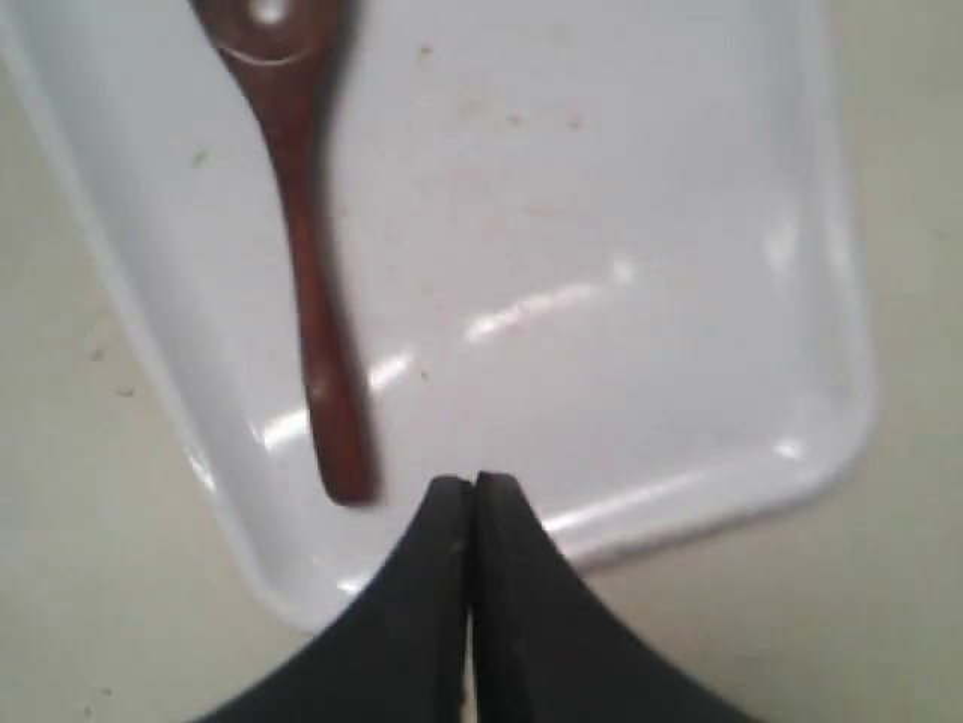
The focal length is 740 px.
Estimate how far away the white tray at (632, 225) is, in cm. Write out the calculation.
Real size ≈ 21.1 cm
Opposite edges: (122, 321), (852, 220)
Size in the image = √((852 - 122)² + (321 - 220)²) = 737 px
Depth = focal length × real size / size in the image = 740 × 21.1 / 737 = 21.2 cm
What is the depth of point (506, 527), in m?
0.10
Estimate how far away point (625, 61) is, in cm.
19.5
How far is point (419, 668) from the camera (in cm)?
6.7
